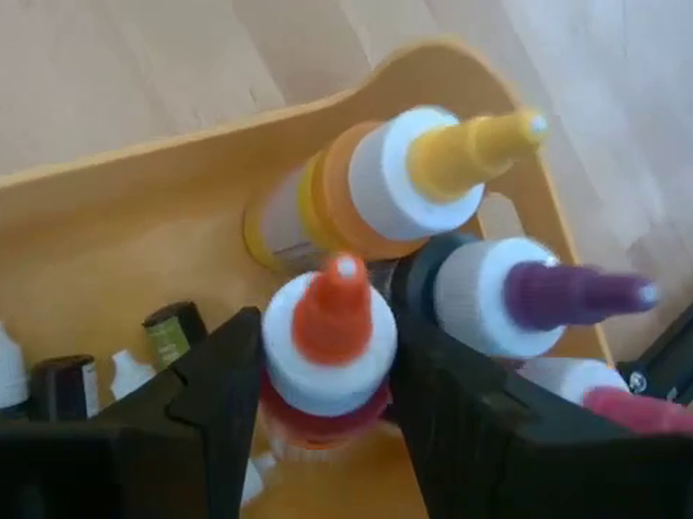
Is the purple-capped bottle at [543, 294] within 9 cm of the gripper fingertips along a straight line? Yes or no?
Yes
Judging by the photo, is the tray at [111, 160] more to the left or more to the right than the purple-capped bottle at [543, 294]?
Left
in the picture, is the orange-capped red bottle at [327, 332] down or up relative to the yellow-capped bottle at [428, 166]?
Down
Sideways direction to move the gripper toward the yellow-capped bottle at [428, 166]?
Right
